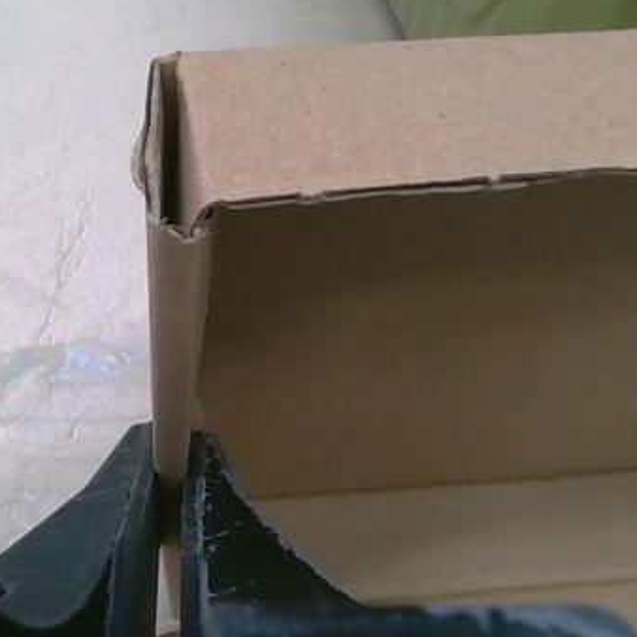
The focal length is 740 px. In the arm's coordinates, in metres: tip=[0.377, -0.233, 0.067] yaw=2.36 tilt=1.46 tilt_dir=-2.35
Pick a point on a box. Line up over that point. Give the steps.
Box: at (479, 285)
Where the gripper would land: (176, 449)
Error right in the picture ≈ 0.054 m
Error up in the picture ≈ 0.011 m
Picture right, in the arm's axes = (cos(yaw), sin(yaw)) = (cos(2.36), sin(2.36)) = (-0.710, 0.704)
Picture up, in the arm's axes = (-sin(yaw), cos(yaw)) = (-0.704, -0.710)
Move = error right · picture right + error up · picture up = 0.054 · (-0.710, 0.704) + 0.011 · (-0.704, -0.710) = (-0.046, 0.030) m
New position = tip + move = (0.377, -0.233) + (-0.046, 0.030) = (0.331, -0.203) m
Length of the move = √((-0.046)² + 0.030²) = 0.055 m
Lined up before moving (within 0.02 m)? 0.055 ≥ 0.02, so no
